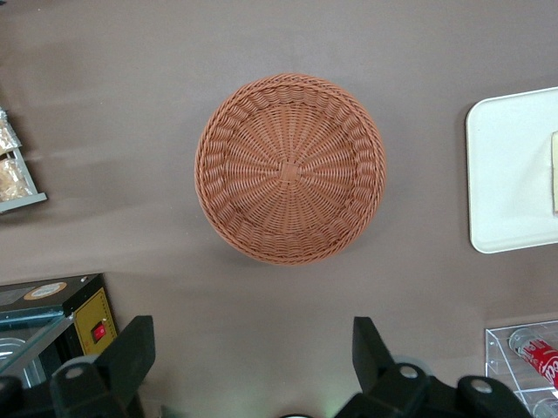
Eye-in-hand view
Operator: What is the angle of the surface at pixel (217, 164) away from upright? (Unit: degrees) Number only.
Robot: 35
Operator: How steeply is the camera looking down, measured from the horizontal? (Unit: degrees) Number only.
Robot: 77
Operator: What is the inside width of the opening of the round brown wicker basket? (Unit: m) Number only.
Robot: 0.274
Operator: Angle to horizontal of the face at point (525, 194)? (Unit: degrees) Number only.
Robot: 0
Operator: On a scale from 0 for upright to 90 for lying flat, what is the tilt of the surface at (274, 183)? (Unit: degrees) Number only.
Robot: 89
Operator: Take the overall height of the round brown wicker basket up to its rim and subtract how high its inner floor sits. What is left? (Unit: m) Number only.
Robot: 0.047
